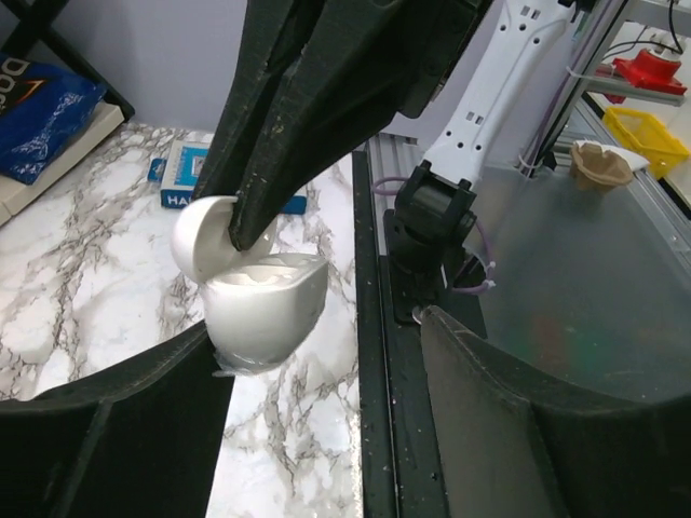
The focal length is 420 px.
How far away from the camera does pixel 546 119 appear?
710mm

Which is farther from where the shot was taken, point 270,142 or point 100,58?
point 100,58

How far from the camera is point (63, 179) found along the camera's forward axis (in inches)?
22.12

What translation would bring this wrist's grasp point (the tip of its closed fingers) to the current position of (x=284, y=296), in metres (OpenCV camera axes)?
(-0.010, -0.011, -0.043)

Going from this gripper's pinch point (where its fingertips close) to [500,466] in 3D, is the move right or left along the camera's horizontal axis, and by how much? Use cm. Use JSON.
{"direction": "right", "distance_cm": 3.3}

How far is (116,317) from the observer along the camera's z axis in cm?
44.1

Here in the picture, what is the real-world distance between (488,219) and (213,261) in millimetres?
611

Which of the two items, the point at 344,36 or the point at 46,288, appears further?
the point at 46,288

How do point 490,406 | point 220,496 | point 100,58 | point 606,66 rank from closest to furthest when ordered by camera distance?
point 490,406 → point 220,496 → point 100,58 → point 606,66

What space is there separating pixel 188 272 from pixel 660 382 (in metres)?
0.600

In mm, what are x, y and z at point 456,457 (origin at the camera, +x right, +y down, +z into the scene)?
(26, 47, 101)

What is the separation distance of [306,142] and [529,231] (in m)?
0.615

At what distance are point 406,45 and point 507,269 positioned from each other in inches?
20.25

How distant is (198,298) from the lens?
477mm

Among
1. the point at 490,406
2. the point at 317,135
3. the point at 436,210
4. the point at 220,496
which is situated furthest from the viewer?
the point at 436,210

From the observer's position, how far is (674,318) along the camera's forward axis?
0.590m

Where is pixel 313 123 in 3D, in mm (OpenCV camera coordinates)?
(-10, -40, 120)

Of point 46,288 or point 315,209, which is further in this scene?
point 315,209

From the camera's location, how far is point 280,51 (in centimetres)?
11.0

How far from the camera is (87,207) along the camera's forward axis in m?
0.537

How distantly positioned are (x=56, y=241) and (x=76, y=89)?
8.57 inches

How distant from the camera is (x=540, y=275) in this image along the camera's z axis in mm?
600

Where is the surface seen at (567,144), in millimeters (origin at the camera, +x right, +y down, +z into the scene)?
(448, -246, 858)

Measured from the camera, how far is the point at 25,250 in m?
0.476

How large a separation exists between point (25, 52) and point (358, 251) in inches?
22.36

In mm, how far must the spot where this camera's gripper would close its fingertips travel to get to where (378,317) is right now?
360

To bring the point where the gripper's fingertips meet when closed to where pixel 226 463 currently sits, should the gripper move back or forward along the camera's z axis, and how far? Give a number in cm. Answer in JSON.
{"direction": "forward", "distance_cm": 21.9}
